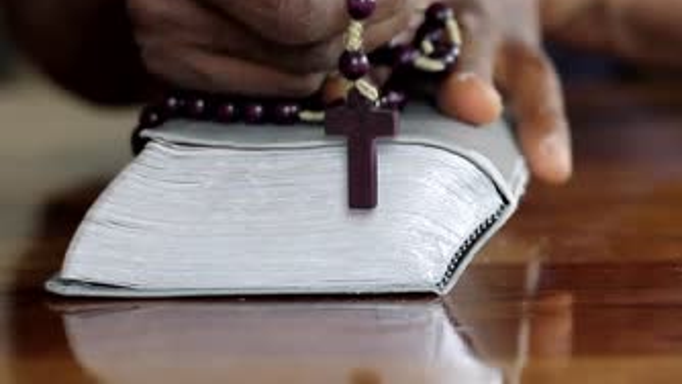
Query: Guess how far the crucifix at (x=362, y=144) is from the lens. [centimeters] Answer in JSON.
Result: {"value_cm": 82.5}
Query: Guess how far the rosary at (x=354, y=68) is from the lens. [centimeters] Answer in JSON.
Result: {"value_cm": 83.8}
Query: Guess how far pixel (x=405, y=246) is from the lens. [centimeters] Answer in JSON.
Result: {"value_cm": 81.8}
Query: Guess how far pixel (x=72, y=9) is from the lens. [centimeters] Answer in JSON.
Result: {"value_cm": 112.7}
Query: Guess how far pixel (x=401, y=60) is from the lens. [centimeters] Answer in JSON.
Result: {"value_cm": 90.3}
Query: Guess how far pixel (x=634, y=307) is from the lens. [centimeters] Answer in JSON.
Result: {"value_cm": 79.8}
